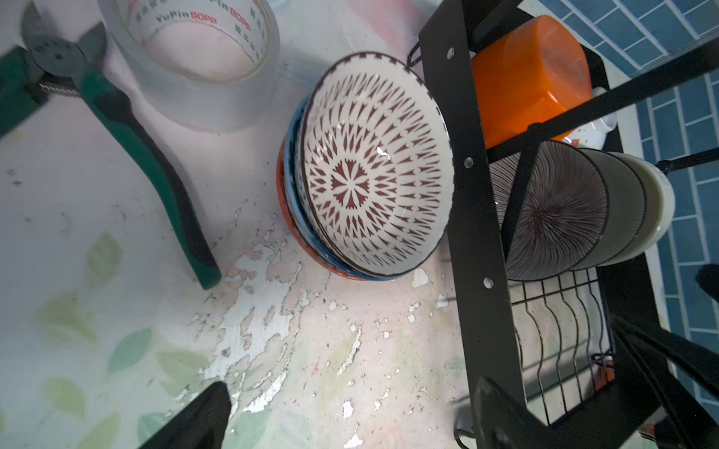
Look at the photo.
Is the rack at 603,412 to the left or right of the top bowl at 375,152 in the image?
Right
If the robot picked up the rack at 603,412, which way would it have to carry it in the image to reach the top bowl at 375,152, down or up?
Up
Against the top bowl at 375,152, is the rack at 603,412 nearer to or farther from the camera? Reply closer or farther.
Farther
